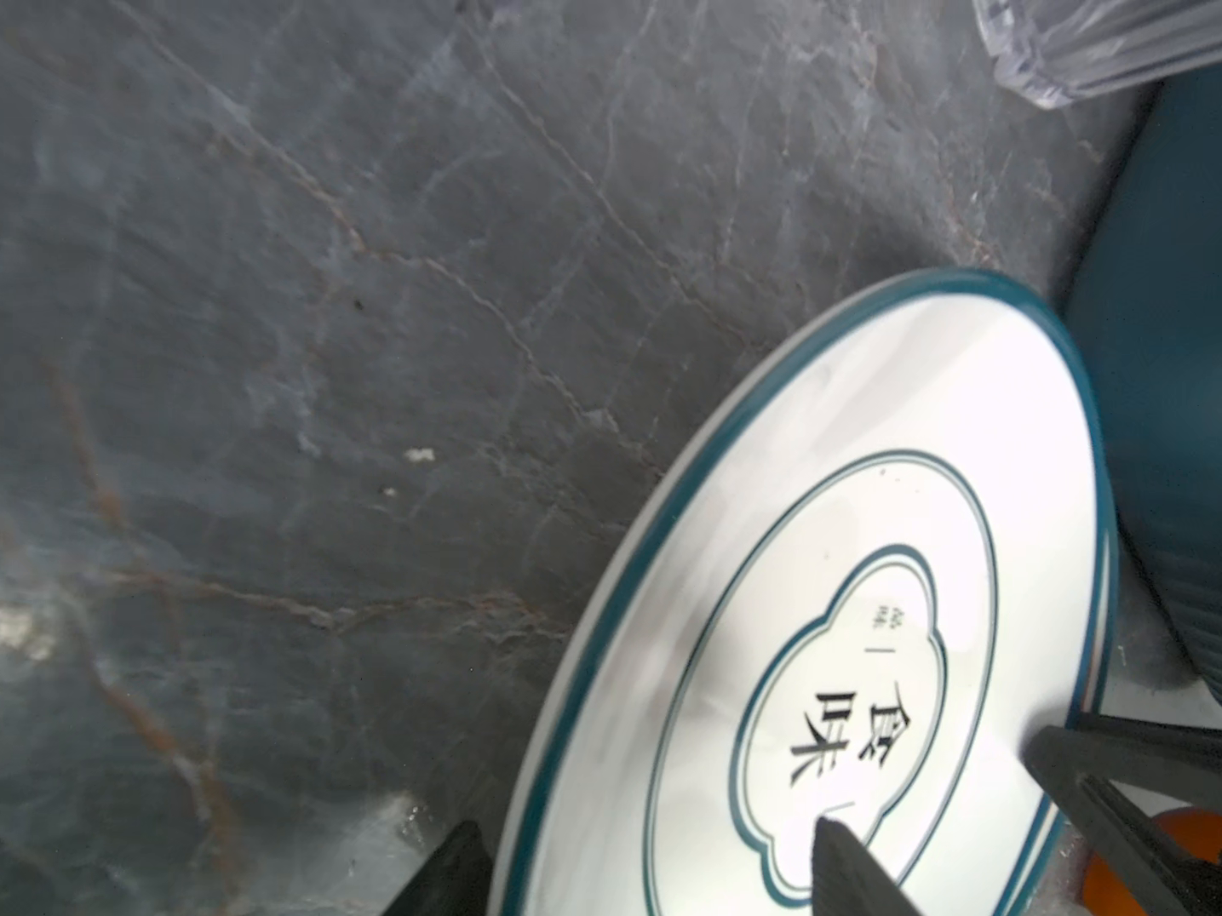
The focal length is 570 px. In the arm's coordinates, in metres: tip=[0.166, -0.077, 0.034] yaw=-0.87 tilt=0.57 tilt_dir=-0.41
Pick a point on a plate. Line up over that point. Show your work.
Plate: at (842, 626)
Spot straight below the gripper: (627, 821)
Gap right in the picture: about 0.061 m
Gap up in the picture: about 0.018 m
Picture right, in the arm's axes = (cos(yaw), sin(yaw)) = (cos(-0.87), sin(-0.87)) = (0.645, -0.764)
Picture up, in the arm's axes = (-sin(yaw), cos(yaw)) = (0.764, 0.645)
Move = gap right * picture right + gap up * picture up = 0.061 * (0.645, -0.764) + 0.018 * (0.764, 0.645) = (0.053, -0.035) m
Goal = tip + move = (0.166, -0.077) + (0.053, -0.035) = (0.219, -0.112) m
Length of the move = sqrt(0.053^2 + (-0.035)^2) = 0.064 m
Lined up before the move (within 0.02 m)? 0.064 >= 0.02, so no
